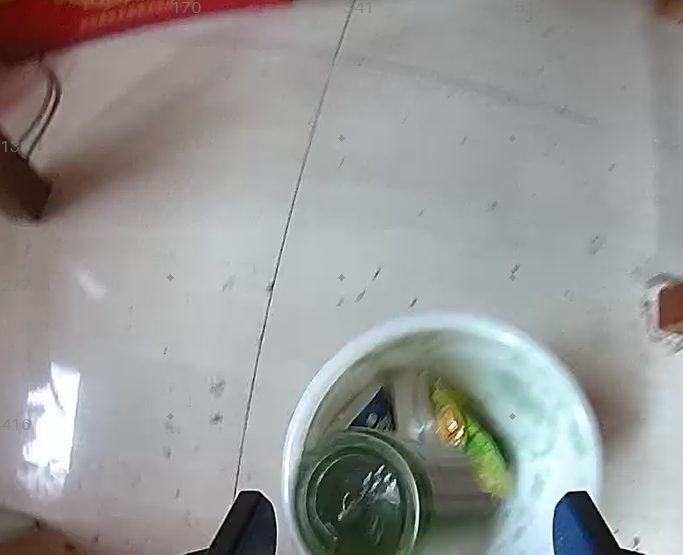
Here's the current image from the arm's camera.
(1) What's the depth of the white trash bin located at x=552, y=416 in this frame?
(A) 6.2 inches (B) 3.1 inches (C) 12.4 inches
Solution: C
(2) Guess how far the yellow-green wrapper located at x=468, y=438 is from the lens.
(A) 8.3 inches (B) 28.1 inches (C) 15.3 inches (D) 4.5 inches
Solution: C
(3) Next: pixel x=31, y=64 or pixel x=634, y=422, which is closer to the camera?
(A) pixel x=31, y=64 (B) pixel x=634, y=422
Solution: B
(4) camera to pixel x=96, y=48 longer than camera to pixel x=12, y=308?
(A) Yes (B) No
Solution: A
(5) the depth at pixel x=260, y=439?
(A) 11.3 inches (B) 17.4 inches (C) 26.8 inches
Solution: B
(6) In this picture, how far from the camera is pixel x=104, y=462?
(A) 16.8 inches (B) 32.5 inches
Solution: A
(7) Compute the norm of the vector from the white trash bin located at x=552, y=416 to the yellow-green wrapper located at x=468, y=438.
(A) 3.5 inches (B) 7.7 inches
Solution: A
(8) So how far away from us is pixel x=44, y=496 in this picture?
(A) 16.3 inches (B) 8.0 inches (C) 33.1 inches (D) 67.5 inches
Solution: A
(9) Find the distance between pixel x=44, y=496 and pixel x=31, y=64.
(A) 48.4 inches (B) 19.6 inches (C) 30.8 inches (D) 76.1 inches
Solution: B
